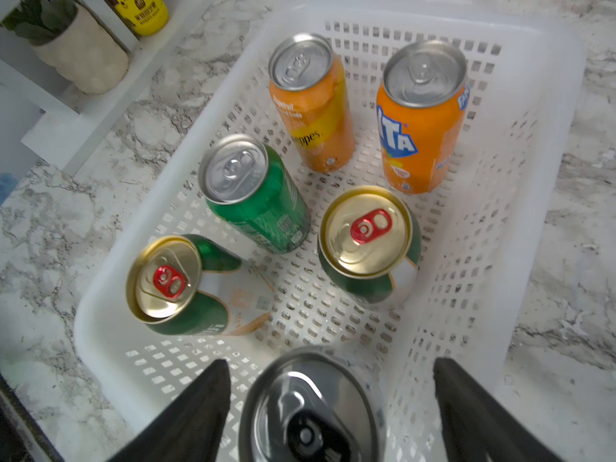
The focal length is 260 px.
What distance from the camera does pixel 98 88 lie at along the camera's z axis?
44.2 centimetres

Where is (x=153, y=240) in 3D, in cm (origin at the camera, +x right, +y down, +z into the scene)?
(-12.5, 0.7, 22.0)

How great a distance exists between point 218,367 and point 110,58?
20.80 inches

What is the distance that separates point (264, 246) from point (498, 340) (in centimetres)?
19.2

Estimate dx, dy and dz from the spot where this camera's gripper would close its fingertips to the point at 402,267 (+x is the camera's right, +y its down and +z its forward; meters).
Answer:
(0.045, -0.031, 0.044)

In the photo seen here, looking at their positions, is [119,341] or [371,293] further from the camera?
[119,341]

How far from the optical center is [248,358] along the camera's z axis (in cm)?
25.3

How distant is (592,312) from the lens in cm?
19.4

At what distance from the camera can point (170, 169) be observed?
22.0 cm

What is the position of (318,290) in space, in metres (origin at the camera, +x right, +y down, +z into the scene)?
(0.012, 0.056, 0.260)

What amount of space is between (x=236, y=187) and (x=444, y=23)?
0.21 metres

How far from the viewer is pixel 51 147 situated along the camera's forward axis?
441mm

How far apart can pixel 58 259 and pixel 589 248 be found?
608mm

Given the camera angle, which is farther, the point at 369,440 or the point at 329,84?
the point at 329,84

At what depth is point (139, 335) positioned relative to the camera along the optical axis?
21.4cm

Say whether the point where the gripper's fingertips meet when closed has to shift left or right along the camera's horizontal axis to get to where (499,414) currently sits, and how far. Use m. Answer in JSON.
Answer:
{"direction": "right", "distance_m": 0.044}

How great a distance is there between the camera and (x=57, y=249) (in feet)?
1.26

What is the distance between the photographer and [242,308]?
20.8 centimetres

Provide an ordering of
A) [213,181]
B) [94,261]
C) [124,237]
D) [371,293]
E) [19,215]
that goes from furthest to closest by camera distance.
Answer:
1. [19,215]
2. [94,261]
3. [124,237]
4. [213,181]
5. [371,293]

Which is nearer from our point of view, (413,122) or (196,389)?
(196,389)

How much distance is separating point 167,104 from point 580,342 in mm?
566

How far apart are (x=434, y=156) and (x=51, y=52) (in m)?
0.53

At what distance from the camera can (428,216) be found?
0.827 feet

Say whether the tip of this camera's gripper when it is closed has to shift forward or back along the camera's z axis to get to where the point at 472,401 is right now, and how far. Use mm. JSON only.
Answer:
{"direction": "back", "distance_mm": 23}

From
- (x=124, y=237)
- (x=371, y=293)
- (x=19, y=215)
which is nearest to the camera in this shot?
(x=371, y=293)

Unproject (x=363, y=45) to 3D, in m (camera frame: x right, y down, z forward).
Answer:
(0.055, -0.171, 0.250)

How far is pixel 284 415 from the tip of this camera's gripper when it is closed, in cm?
2.2
